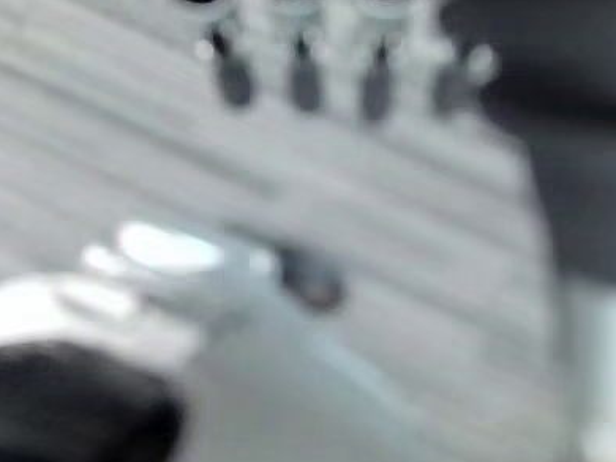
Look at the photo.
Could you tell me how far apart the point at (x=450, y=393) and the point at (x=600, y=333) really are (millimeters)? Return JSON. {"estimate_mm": 494}
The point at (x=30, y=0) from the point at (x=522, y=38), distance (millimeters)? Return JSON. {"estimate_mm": 680}
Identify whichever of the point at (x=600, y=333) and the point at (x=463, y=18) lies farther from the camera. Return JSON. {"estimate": "point at (x=600, y=333)"}
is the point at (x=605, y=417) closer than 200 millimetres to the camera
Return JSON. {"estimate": true}
